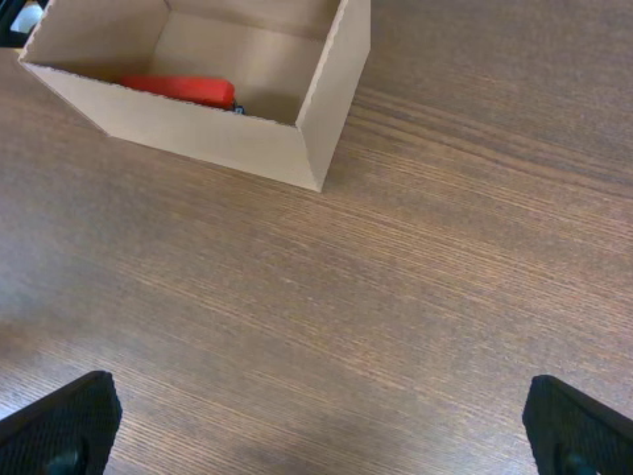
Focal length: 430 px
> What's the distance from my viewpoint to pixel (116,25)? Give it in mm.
329 mm
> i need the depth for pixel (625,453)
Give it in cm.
6.4 cm
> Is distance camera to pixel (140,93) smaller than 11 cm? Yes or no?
No
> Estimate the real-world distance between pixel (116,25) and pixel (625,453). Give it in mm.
386 mm
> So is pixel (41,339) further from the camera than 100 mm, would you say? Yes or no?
Yes
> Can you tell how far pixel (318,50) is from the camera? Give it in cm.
36.3 cm
